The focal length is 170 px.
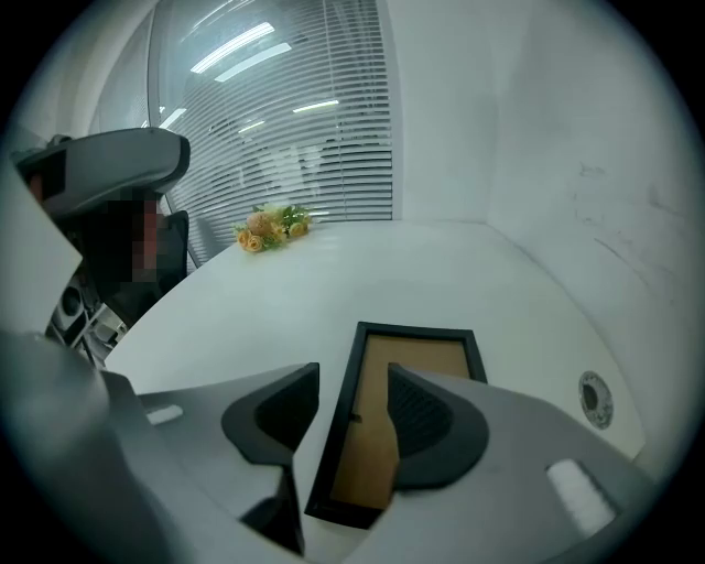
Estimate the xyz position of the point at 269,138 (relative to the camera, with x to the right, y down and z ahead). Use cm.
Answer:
(-27.9, -47.7, 41.6)

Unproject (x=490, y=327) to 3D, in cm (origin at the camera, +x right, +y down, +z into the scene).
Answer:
(16.5, 5.5, 16.3)

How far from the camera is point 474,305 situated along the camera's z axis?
0.638ft

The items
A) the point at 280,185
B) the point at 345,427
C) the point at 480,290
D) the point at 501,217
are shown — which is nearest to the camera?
the point at 345,427

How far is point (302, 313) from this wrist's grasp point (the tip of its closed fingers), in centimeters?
12.2

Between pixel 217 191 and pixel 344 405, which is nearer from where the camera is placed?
pixel 344 405

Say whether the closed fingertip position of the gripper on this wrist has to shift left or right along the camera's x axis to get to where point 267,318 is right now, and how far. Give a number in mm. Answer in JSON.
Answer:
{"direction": "left", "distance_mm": 109}

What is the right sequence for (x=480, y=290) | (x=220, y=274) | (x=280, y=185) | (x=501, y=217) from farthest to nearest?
(x=280, y=185)
(x=501, y=217)
(x=220, y=274)
(x=480, y=290)

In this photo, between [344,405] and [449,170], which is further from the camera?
[449,170]

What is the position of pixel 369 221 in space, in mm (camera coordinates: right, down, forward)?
(53, -194, 521)

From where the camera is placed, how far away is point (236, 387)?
6.2 cm

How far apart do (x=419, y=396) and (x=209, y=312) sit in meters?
0.310

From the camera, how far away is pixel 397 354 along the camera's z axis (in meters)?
0.151

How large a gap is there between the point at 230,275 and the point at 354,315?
29.5 centimetres

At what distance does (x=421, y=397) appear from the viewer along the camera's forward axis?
71 millimetres

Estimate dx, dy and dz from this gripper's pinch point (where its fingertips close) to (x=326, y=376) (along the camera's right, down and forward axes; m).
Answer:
(-0.018, 0.035, 0.035)

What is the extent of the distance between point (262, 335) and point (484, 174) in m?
0.691

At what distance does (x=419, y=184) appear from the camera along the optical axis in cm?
45.4

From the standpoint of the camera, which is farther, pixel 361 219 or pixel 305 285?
pixel 361 219

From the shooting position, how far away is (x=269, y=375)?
8.1 centimetres

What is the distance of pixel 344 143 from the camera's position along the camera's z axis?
419 millimetres

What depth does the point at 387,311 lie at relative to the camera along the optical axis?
8.03 inches

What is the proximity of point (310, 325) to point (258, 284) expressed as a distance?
153 mm

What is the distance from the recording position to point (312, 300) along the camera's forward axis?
233 mm

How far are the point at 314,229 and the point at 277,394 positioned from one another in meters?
0.494

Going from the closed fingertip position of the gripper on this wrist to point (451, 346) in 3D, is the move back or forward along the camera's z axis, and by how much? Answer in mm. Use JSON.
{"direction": "forward", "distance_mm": 43}

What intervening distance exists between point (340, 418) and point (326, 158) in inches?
23.81
